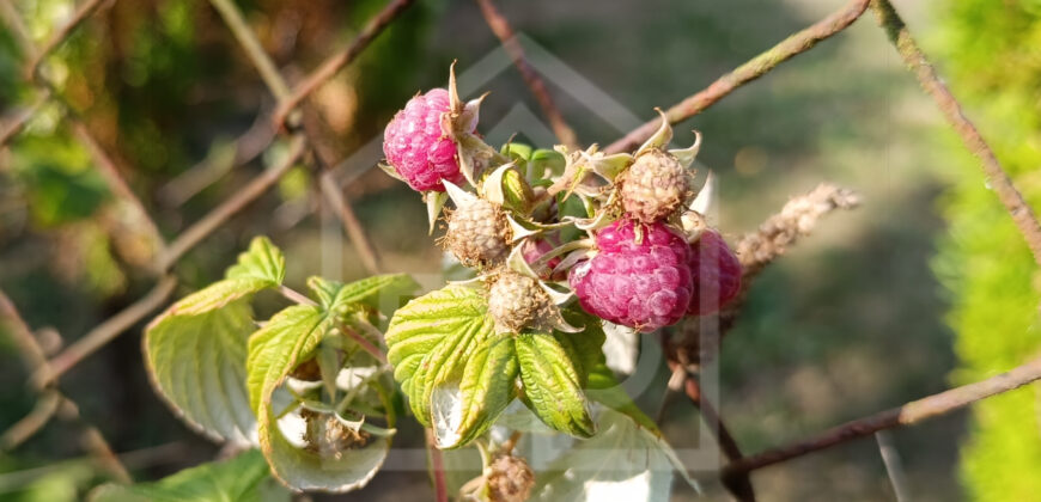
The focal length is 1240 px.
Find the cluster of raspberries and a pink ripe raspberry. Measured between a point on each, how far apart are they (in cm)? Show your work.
Cluster of raspberries: pixel (625, 249), depth ~ 17.3 cm
Pink ripe raspberry: pixel (635, 276), depth ~ 17.0 cm
Gap in the image plane ~ 0.4 cm
Depth gap = 17.3 - 17.0 = 0.3 cm
Straight-line distance = sqrt(gap in the image plane**2 + depth gap**2) = sqrt(0.4**2 + 0.3**2) = 0.5 cm
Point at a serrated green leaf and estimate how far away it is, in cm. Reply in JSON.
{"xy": [273, 372], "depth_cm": 20.0}
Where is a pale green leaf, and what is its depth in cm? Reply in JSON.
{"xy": [205, 369], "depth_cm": 23.5}
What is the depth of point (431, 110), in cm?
18.3
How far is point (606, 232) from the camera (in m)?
0.175
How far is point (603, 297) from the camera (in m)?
0.173
